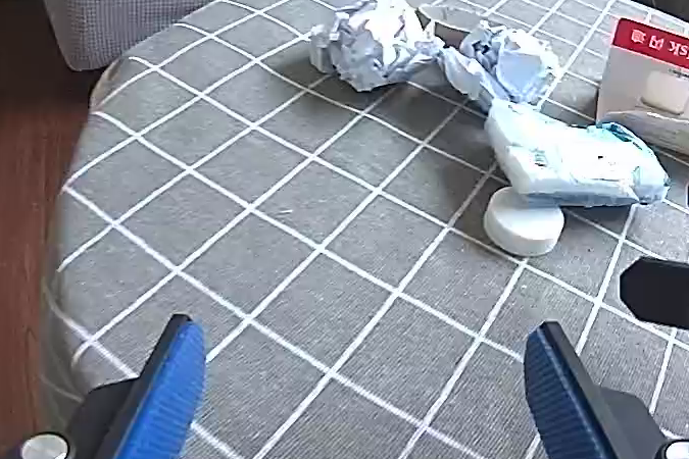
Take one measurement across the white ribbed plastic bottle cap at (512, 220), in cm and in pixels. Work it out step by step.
True span ≈ 3.1 cm
Edge pixels: (486, 210), (559, 240)
Apparent span = √((559 − 486)² + (240 − 210)²) = 79 px
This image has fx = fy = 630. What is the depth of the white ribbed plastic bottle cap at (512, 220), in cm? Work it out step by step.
Depth = focal length × true span ÷ apparent span = 630 × 3.1 ÷ 79 = 24.7 cm
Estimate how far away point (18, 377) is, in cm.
68.8
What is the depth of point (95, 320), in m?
0.19
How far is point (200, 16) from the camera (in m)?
0.34
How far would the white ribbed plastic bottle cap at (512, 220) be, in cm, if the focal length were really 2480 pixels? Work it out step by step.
Depth = focal length × true span ÷ apparent span = 2480 × 3.1 ÷ 79 = 97.3 cm
